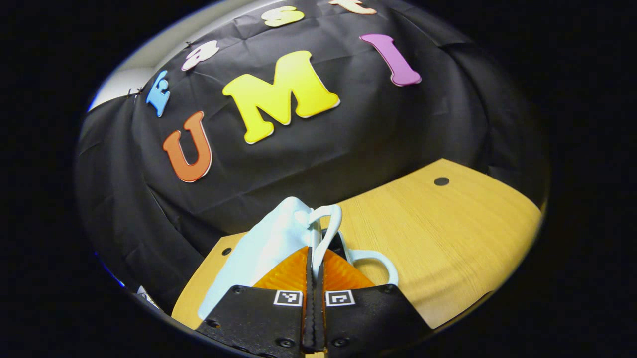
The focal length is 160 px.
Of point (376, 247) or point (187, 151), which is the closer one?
point (376, 247)

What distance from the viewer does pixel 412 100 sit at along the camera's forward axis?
419mm

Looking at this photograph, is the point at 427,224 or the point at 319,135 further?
the point at 319,135

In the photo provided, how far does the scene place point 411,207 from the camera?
377 millimetres

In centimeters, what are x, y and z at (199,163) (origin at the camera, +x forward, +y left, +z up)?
(50.4, 47.7, 8.1)

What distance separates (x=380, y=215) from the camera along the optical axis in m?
0.409

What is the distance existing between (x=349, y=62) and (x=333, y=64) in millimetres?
55

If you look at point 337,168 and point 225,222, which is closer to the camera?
point 337,168

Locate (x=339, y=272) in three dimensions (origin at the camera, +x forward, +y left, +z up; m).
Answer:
(0.094, -0.015, -0.073)

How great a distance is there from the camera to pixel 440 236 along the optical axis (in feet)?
0.795

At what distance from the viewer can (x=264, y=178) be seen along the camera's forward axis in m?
0.522

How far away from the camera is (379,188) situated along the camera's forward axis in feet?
1.759

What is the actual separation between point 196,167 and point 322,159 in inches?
20.40

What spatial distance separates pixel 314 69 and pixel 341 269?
1.882ft

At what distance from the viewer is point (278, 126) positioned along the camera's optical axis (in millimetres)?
465

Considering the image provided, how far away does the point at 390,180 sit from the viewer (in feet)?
1.756

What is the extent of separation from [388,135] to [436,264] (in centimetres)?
45.0

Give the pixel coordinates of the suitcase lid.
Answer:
(271,243)

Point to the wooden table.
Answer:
(447, 233)
